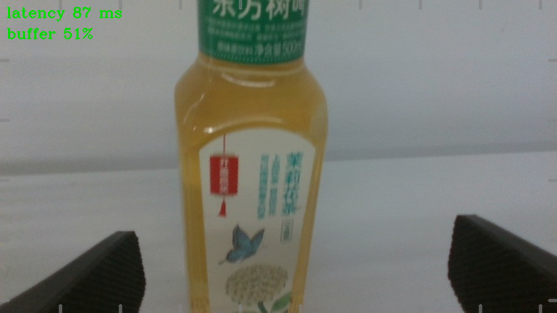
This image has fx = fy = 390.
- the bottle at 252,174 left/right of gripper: left
